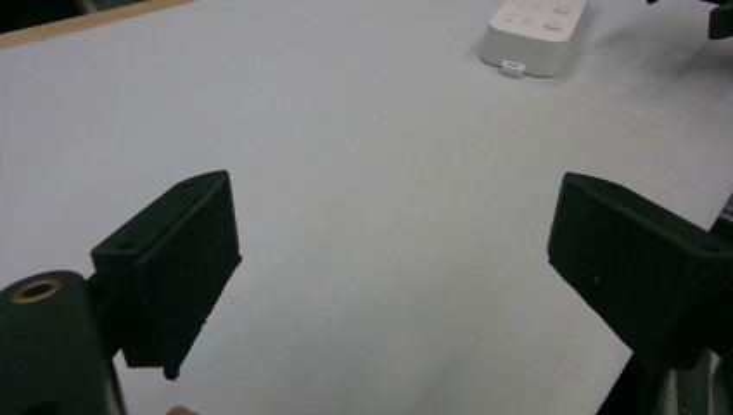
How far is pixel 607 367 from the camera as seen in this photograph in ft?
0.497

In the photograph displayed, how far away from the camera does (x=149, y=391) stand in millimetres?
144

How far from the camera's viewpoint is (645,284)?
0.237 ft

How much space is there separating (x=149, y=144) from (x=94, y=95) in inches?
3.64

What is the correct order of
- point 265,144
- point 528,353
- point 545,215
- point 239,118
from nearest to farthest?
1. point 528,353
2. point 545,215
3. point 265,144
4. point 239,118

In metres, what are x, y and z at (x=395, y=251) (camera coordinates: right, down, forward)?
(0.016, 0.023, 0.192)

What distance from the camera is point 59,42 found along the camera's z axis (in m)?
0.361

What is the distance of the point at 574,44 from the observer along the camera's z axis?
367mm

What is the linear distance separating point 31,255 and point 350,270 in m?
0.163

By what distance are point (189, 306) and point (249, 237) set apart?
124 millimetres

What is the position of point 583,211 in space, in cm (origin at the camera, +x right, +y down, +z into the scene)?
(5.0, 0.1, 8.6)

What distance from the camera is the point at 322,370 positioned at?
15.0cm

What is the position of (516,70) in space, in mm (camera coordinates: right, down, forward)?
(127, -115, 314)

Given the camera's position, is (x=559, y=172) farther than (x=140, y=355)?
Yes

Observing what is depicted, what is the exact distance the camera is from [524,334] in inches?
6.34

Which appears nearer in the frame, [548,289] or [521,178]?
[548,289]

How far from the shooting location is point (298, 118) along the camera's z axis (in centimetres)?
27.4

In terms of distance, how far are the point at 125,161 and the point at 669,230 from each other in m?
0.274

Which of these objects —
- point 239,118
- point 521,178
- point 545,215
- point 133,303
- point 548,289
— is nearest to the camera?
point 133,303

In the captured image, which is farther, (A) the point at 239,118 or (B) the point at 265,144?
(A) the point at 239,118

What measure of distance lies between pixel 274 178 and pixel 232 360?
111mm

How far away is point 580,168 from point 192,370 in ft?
0.797

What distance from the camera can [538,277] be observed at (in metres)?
0.181
